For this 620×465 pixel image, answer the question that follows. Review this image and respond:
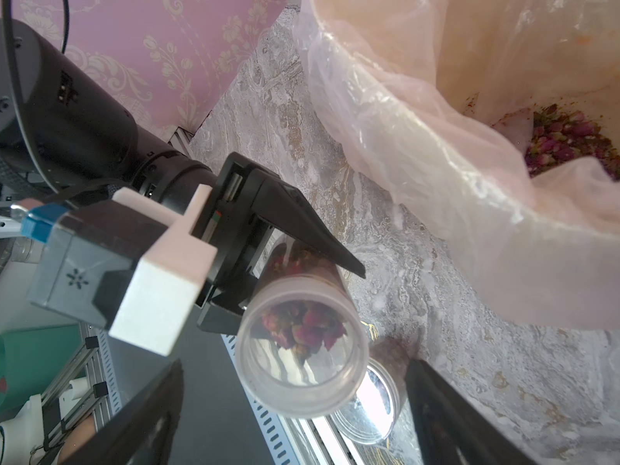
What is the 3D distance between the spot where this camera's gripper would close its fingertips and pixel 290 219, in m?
0.077

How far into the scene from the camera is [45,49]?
109 mm

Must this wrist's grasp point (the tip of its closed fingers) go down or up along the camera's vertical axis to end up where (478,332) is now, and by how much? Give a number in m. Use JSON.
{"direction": "down", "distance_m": 0.056}

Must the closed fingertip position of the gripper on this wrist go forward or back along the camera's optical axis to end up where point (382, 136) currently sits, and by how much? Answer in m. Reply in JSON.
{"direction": "forward", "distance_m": 0.027}

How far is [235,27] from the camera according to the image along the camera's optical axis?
1.817 ft

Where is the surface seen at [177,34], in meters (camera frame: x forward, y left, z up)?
(0.501, 0.268, 0.371)

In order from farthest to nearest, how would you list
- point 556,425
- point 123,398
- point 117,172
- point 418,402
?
point 123,398
point 556,425
point 117,172
point 418,402

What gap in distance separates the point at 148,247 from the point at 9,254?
1.000 meters

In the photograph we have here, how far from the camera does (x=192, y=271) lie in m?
0.083

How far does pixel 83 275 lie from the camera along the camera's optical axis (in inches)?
2.89

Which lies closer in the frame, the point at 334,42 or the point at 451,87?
the point at 334,42

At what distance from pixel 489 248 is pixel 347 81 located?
8.9 centimetres

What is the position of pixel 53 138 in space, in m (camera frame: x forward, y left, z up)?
(0.119, 0.126, 0.043)

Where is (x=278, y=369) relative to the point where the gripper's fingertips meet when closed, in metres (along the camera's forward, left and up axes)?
(0.014, 0.008, -0.005)

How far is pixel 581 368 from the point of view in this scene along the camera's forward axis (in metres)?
0.270

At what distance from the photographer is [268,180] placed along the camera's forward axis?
14.3 cm

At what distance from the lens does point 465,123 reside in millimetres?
105

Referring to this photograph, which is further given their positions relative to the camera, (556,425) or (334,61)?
(556,425)

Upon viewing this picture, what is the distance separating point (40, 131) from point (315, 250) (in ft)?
0.479

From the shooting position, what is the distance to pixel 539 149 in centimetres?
29.3

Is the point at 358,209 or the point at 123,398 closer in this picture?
the point at 358,209

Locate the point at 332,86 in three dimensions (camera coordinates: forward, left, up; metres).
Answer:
(0.141, -0.012, 0.074)

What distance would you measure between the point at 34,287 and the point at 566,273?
0.549ft

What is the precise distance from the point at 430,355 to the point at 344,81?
31.4cm

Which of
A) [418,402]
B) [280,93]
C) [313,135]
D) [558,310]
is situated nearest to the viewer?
[418,402]

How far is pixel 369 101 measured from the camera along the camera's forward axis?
0.386 feet

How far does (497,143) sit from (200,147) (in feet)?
1.953
